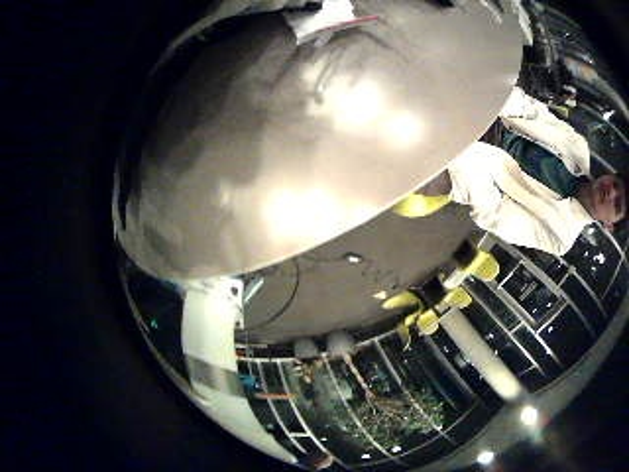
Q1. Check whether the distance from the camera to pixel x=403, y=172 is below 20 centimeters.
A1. yes

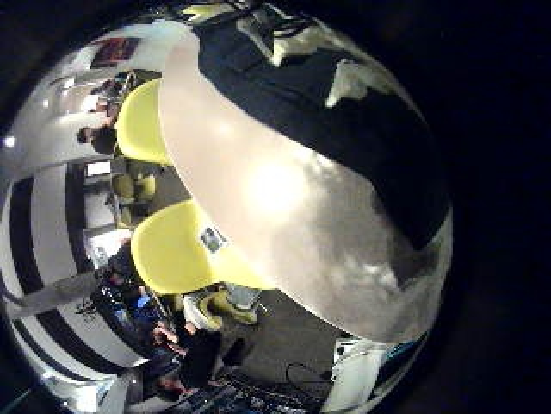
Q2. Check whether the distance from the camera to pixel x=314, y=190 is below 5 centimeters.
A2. no

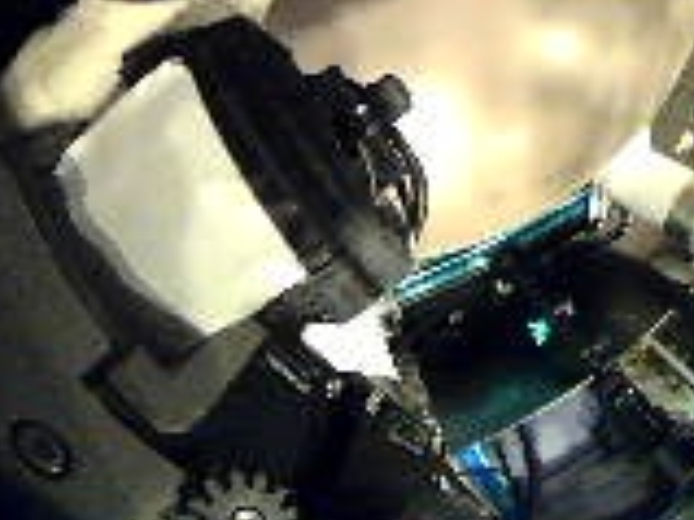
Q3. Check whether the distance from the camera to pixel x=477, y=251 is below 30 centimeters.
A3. no

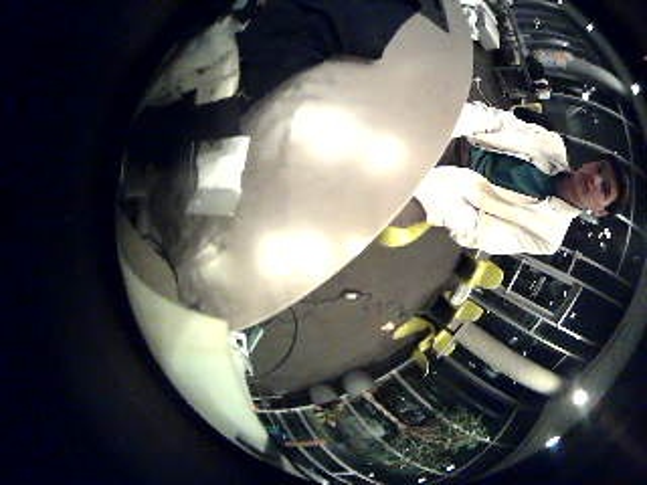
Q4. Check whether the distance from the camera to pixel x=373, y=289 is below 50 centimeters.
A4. no

